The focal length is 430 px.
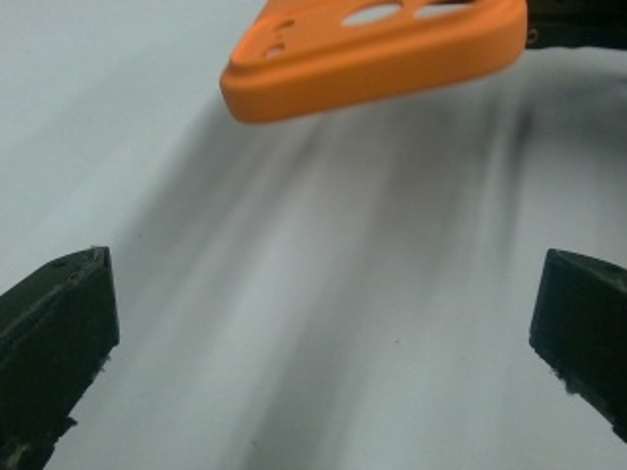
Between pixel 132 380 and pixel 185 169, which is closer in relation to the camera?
pixel 132 380

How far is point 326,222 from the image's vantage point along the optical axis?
21.8 centimetres

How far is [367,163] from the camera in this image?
0.248m

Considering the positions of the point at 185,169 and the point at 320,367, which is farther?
the point at 185,169

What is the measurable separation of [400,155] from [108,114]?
0.562 feet

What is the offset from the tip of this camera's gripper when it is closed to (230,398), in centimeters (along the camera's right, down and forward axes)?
(-3.4, 5.6, 4.8)

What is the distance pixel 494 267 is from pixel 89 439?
19.5cm

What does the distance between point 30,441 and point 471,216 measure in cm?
22.2

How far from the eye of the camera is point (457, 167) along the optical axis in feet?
0.848

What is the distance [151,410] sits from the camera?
15.5cm

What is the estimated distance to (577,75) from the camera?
13.42 inches

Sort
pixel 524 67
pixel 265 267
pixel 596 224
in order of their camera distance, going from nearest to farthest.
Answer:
pixel 265 267 → pixel 596 224 → pixel 524 67

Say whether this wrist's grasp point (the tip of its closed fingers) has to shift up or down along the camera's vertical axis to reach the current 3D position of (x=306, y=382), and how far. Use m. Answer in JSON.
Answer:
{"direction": "down", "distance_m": 0.052}

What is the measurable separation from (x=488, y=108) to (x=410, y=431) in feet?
0.733

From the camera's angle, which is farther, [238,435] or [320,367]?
[320,367]

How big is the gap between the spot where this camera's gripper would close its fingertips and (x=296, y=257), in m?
0.091

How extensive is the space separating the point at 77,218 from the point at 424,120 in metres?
0.212

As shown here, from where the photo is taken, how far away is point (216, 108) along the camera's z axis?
0.831ft

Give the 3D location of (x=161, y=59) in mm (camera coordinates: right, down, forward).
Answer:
(-99, -115, 271)

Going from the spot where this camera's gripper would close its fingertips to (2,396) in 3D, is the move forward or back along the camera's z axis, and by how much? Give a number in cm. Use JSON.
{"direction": "back", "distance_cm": 5.8}

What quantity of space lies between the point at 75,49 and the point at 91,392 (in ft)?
0.727

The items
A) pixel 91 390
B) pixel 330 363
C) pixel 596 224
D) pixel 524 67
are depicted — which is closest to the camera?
pixel 91 390

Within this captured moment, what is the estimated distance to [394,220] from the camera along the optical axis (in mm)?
227

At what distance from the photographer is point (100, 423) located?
0.488 ft

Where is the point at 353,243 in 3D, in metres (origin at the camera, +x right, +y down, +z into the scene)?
(0.020, 0.004, 0.214)

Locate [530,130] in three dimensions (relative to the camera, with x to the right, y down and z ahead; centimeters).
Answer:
(14.3, -7.0, 29.1)

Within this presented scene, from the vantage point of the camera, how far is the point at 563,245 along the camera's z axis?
0.237 metres
